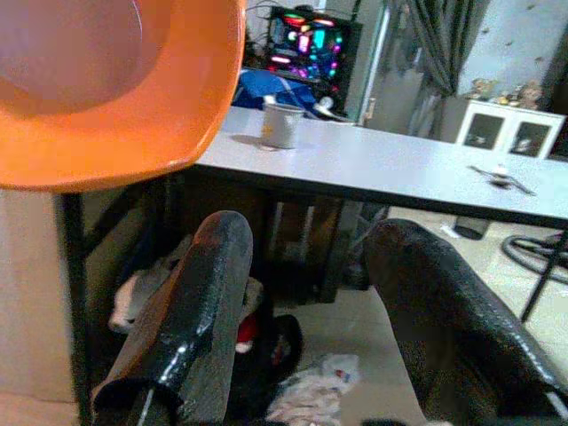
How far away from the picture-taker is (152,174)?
185mm

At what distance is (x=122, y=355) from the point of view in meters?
0.058

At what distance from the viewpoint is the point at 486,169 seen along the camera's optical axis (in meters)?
0.853

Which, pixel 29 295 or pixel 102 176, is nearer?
pixel 102 176

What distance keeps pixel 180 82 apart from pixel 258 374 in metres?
0.819

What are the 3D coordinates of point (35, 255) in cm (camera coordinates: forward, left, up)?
(70.9, 49.6, -9.0)

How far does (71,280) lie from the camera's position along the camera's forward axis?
0.637 meters

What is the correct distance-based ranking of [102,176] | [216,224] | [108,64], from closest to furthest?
[216,224], [102,176], [108,64]

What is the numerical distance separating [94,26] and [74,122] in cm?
6.1

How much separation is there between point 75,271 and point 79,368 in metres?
0.261

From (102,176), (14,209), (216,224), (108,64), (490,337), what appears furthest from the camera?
(14,209)

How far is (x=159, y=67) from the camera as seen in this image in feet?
0.753

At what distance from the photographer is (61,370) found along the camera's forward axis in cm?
83.9

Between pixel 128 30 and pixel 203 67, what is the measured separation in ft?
0.180

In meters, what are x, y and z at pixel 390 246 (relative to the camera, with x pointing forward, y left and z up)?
(0.090, -0.026, -0.009)

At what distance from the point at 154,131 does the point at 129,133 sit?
0.58 inches

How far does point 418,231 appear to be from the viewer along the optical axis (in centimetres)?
8.8

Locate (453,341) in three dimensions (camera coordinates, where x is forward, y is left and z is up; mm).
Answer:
(61, -28, -22)

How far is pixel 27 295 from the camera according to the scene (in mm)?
751

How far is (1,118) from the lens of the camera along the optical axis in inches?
7.65

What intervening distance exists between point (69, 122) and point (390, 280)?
209mm

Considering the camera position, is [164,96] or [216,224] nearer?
[216,224]

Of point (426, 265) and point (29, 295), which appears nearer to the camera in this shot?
point (426, 265)
